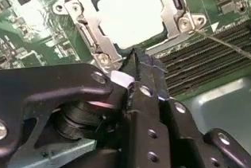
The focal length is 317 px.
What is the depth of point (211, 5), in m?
0.240
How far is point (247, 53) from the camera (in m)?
0.256
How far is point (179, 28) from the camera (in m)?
0.243
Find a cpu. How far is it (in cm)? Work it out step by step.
Position in the image: (130, 12)
Edges: (102, 29), (160, 2)
Span in pixels = sqrt((160 - 102)^2 + (29 - 2)^2) = 64 px
True span ≈ 4.8 cm
Distance = focal length * true span / span in pixels = 317 * 4.8 / 64 = 23.8 cm
